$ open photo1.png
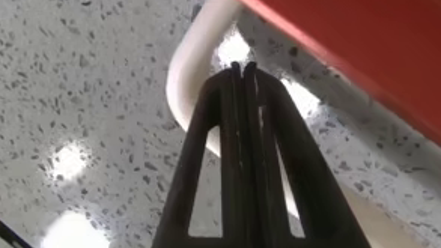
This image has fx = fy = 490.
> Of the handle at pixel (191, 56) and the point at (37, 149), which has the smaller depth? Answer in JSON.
{"result": "handle at pixel (191, 56)"}
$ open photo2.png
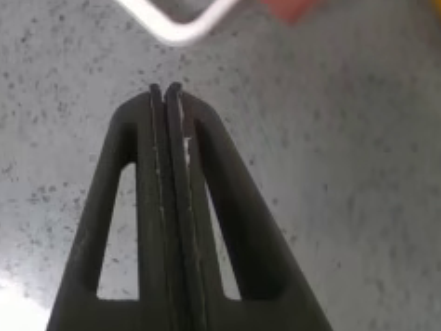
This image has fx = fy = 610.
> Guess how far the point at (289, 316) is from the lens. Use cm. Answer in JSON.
{"result_cm": 7.7}
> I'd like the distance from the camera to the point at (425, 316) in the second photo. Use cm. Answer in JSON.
{"result_cm": 32.3}
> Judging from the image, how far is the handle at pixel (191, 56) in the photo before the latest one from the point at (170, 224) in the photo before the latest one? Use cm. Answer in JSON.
{"result_cm": 6.5}
